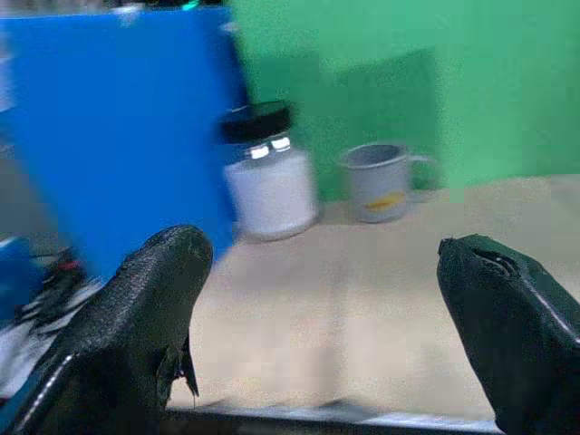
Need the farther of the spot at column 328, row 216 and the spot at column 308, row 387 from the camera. The spot at column 328, row 216.
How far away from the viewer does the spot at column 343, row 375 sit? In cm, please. 27.4cm.
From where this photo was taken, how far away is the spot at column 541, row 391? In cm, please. 6.3cm.
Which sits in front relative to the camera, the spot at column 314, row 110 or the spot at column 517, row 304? The spot at column 517, row 304.
